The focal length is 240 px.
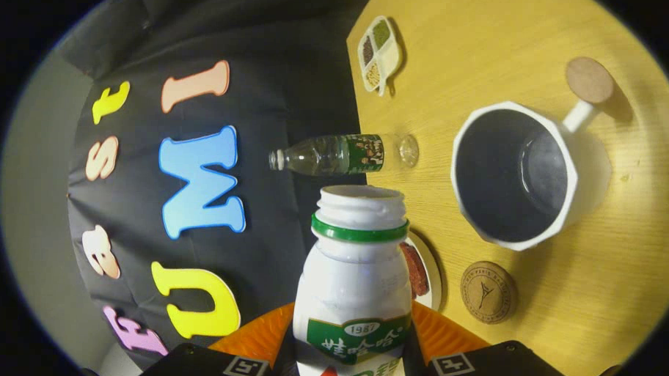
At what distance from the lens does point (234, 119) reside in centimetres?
63.8

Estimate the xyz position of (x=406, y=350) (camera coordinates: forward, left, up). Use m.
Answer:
(0.090, -0.034, -0.093)

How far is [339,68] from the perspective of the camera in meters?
0.681

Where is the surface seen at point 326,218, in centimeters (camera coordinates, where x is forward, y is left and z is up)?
(9.3, 0.3, -1.4)

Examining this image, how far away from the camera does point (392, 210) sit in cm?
9.0

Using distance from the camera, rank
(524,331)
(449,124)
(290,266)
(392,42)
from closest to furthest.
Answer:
(524,331)
(449,124)
(392,42)
(290,266)

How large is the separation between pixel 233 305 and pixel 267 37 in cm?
100.0

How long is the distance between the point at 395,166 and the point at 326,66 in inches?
21.03

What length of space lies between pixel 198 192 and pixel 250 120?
27.6 centimetres

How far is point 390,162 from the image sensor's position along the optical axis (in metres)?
0.344

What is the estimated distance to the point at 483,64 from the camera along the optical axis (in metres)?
0.188

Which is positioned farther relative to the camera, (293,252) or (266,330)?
(293,252)

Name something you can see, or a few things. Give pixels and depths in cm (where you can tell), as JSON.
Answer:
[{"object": "cup", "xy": [513, 174], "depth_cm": 13.8}, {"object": "small sectioned dish", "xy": [378, 54], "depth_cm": 39.8}, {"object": "tabletop", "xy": [507, 13]}, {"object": "cork coaster", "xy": [488, 292], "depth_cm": 19.9}, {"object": "clear water bottle", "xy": [335, 155]}]

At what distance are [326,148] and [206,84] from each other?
614 millimetres

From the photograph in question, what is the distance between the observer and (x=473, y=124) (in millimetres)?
113

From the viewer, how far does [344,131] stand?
665mm

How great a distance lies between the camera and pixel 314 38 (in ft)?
2.223
